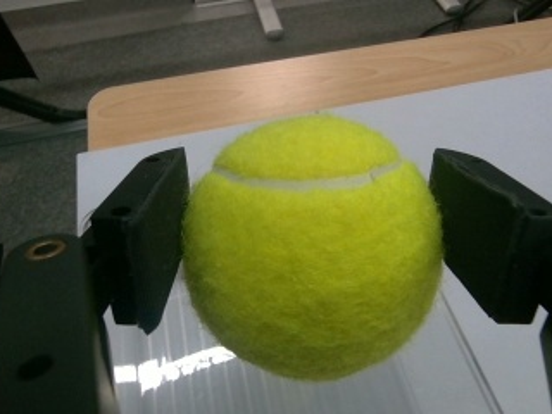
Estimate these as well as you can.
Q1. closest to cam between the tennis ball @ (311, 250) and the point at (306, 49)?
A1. The tennis ball @ (311, 250)

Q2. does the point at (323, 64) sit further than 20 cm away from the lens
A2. Yes

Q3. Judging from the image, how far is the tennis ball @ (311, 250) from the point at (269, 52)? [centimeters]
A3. About 146.9 cm

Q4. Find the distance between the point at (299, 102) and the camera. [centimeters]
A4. About 36.6 cm

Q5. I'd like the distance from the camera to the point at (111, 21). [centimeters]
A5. About 147.5 cm

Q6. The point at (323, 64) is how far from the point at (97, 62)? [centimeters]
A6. About 123.1 cm

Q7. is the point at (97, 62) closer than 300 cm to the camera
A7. Yes

